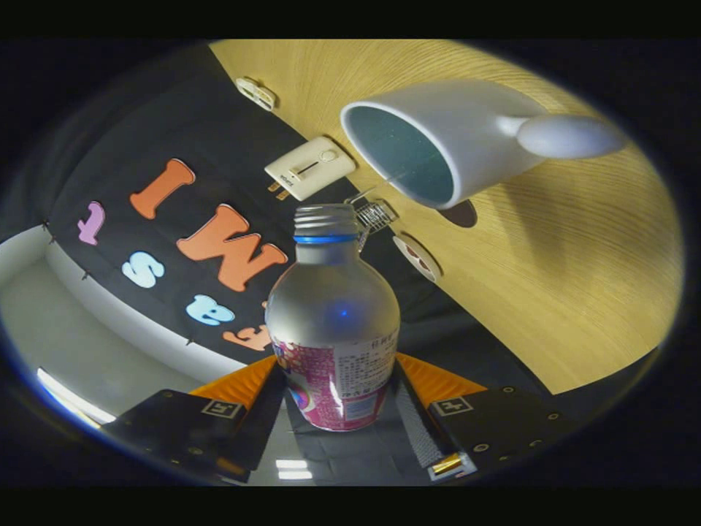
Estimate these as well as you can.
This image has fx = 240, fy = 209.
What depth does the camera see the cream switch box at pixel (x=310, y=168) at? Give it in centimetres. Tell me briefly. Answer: 44.8 centimeters from the camera.
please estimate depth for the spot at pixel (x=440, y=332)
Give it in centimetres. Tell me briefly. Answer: Depth: 128.3 centimeters.
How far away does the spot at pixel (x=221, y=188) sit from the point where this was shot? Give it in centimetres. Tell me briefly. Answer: 71.6 centimeters.
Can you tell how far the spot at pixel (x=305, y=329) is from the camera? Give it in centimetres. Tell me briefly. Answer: About 9.2 centimeters.
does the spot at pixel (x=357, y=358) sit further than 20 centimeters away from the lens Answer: No.
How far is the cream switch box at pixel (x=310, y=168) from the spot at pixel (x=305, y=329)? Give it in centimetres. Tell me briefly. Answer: Around 44.1 centimeters.
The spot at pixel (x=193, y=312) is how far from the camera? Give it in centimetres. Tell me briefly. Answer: 97.9 centimeters from the camera.
